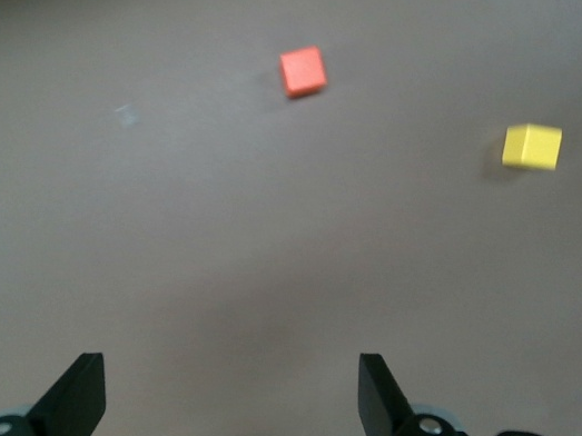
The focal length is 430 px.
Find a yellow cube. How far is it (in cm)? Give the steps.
Location: (532, 145)
Opposite edges: (529, 167), (535, 124)
Apparent size = √((535 − 529)² + (167 − 124)²) = 43 px
Physical size ≈ 5.8 cm
Distance = focal length × physical size ÷ apparent size = 430 × 5.8 ÷ 43 = 58.0 cm
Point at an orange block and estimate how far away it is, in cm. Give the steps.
Location: (303, 66)
Opposite edges: (297, 50), (308, 94)
Apparent size = √((308 − 297)² + (94 − 50)²) = 45 px
Physical size ≈ 5.7 cm
Distance = focal length × physical size ÷ apparent size = 430 × 5.7 ÷ 45 = 54.5 cm
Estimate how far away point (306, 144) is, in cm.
61.4
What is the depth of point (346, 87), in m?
0.61
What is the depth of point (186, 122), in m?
0.61
